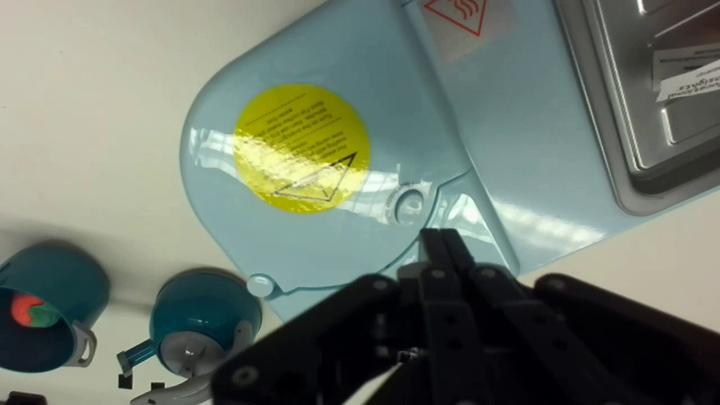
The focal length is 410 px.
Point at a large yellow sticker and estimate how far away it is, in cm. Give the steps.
Pixel: (301, 148)
Opposite edges: (233, 148), (369, 148)
Size in the image = 369 - 233 = 136 px
True size ≈ 6.4 cm
Distance from the camera = focal length * true size / size in the image = 410 * 6.4 / 136 = 19.3 cm
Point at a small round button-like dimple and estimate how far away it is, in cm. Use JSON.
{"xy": [409, 206], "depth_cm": 20.9}
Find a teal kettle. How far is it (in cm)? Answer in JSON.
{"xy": [206, 306], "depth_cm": 44.2}
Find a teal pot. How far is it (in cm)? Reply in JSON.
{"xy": [62, 276], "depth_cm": 42.0}
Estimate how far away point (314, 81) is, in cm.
18.1
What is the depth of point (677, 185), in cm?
21.6
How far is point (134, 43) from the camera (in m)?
0.359
